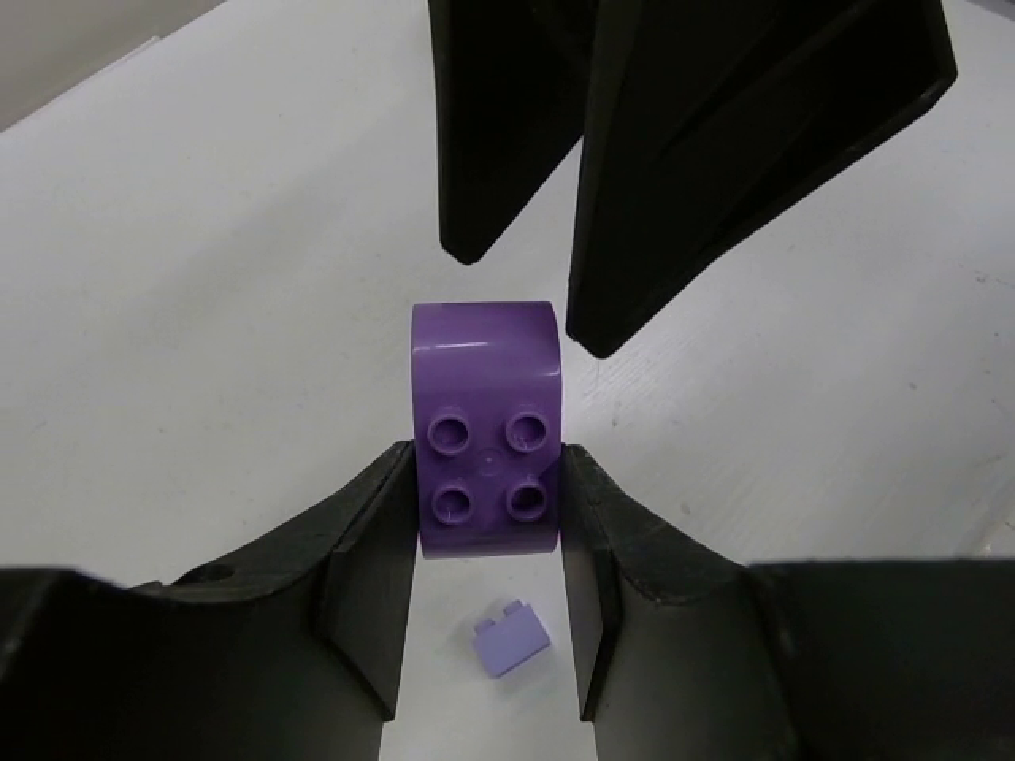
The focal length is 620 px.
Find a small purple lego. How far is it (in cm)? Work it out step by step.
Pixel: (505, 642)
Opposite edges: (479, 656), (538, 619)
Size in the image = √((538 - 479)² + (656 - 619)²) = 70 px
Real size ≈ 3.1 cm
Depth = focal length · real size / size in the image = 620 · 3.1 / 70 = 27.5 cm
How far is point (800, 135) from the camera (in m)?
0.12
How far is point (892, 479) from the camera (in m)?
0.33
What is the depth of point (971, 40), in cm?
45.5
